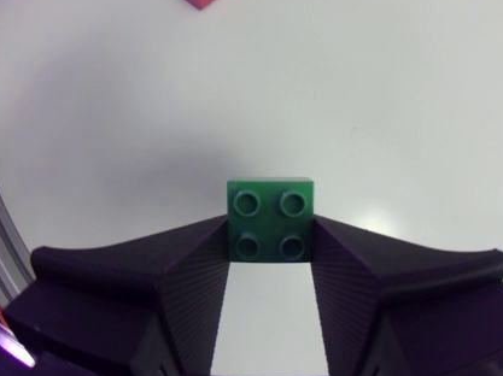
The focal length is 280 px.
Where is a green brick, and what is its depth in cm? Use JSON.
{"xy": [269, 200], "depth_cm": 9.7}
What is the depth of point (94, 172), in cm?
16.9
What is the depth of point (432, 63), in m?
0.207
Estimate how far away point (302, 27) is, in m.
0.198
